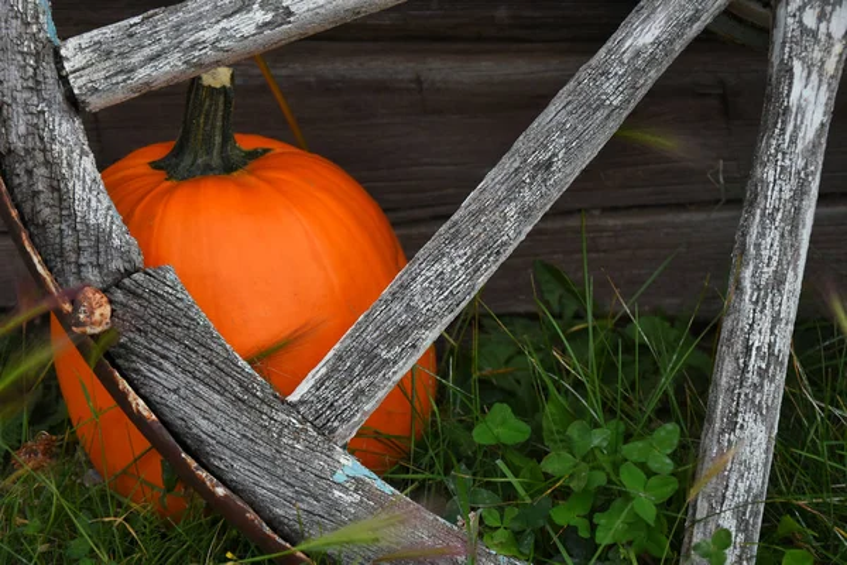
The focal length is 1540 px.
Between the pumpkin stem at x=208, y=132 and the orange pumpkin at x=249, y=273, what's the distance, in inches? 5.0
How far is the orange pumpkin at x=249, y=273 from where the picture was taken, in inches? 45.6
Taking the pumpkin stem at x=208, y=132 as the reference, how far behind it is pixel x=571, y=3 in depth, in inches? 7.5
